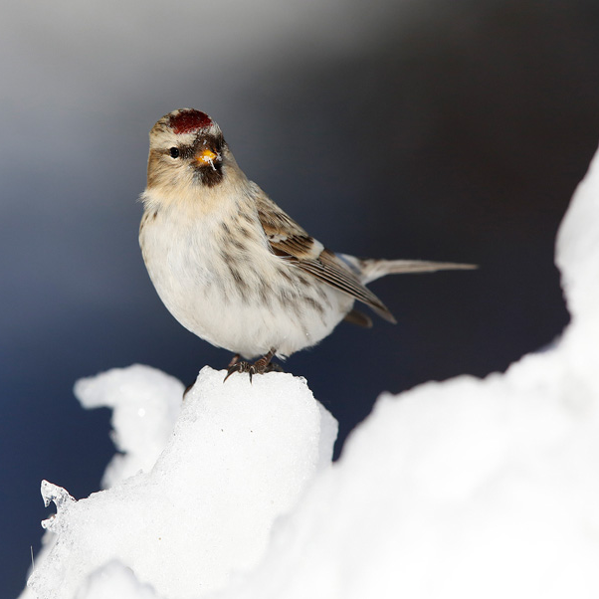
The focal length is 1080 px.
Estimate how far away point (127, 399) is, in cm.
29.7
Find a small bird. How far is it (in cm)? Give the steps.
Location: (243, 252)
Endpoints: (150, 168), (329, 329)
Apparent size = √((329 − 150)² + (329 − 168)²) = 241 px
Physical size ≈ 7.3 cm
Distance from the camera = focal length × physical size / apparent size = 1080 × 7.3 / 241 = 32.7 cm
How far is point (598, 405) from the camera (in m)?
0.172
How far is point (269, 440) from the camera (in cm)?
23.6
